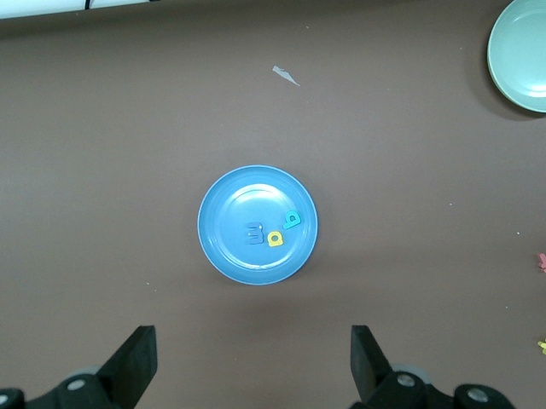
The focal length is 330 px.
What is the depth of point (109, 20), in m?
0.56
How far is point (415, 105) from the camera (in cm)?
55.1
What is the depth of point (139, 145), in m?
0.57
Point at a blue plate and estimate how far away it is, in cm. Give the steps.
Position in the image: (257, 221)
Edge pixels: (198, 224), (317, 224)
Size in pixels = 317 - 198 = 119 px
True size ~ 19.7 cm
Depth = focal length * true size / size in pixels = 330 * 19.7 / 119 = 54.6 cm
